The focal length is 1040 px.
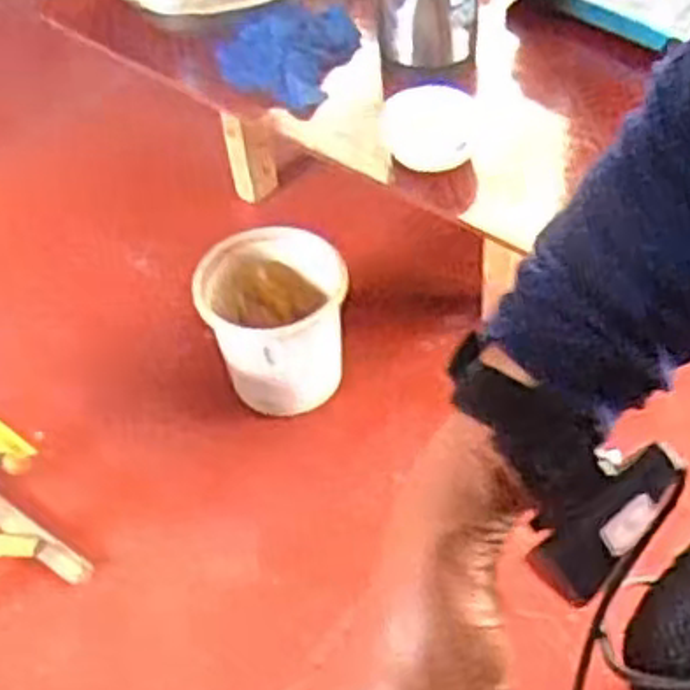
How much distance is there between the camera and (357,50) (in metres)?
1.464

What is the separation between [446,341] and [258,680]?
0.558 metres

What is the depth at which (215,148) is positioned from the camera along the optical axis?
1869 mm

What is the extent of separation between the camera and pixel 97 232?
70.82 inches

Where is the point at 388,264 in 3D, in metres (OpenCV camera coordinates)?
(0.083, -0.151, 1.918)

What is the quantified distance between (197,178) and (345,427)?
583 millimetres

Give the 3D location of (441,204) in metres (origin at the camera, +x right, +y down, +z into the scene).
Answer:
(0.121, -0.175, 1.274)

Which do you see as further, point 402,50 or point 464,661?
point 402,50

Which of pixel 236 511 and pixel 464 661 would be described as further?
pixel 236 511

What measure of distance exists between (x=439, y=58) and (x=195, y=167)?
0.580m

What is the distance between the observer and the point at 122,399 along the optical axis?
1.689 metres

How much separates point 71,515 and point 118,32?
0.632 metres

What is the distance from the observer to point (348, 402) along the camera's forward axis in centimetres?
152.4

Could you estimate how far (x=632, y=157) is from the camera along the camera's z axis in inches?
14.65

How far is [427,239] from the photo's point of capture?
1.945m

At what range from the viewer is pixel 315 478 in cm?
148.6

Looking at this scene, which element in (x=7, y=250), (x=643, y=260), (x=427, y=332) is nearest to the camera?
(x=643, y=260)

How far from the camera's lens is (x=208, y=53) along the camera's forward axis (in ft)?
4.679

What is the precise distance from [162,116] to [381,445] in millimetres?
779

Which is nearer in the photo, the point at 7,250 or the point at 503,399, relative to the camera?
the point at 503,399

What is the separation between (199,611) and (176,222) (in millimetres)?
705

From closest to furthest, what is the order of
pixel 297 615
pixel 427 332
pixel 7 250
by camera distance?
1. pixel 297 615
2. pixel 427 332
3. pixel 7 250

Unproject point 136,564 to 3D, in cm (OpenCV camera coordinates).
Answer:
(-26.4, 28.0, 139.5)
